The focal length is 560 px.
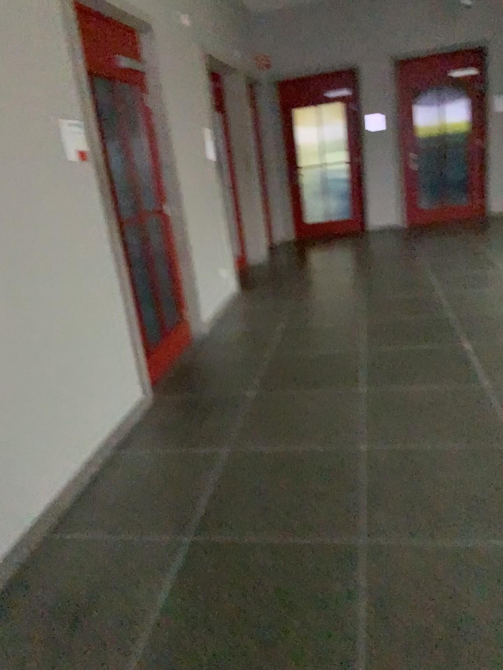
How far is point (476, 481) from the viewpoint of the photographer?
235 cm

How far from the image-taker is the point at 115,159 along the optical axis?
3506mm

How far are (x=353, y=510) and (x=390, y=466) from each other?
1.21 feet

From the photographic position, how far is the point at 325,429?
2943mm

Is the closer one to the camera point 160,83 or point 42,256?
point 42,256

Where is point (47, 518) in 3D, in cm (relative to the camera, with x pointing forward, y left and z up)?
(238, 87, -81)

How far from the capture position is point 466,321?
4.28m

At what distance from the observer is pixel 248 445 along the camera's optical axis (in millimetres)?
2885

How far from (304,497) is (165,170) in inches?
112

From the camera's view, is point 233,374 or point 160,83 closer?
point 233,374

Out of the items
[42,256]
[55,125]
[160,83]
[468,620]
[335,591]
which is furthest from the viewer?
[160,83]

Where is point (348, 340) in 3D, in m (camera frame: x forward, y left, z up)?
(4.21, -0.74, -0.09)

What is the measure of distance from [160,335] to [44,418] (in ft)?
5.78

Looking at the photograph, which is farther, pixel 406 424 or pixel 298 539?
pixel 406 424

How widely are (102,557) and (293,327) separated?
282 centimetres

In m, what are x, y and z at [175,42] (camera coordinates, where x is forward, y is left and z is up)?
(4.61, 0.62, 2.36)

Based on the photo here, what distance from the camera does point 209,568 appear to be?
2.05 meters

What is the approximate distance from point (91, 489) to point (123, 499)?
20 cm

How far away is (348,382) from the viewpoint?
3.48m

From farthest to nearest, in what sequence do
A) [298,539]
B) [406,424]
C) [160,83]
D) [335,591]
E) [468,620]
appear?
[160,83] → [406,424] → [298,539] → [335,591] → [468,620]

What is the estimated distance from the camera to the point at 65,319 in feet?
8.85

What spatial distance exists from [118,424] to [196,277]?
191 cm

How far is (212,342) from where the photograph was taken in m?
4.55
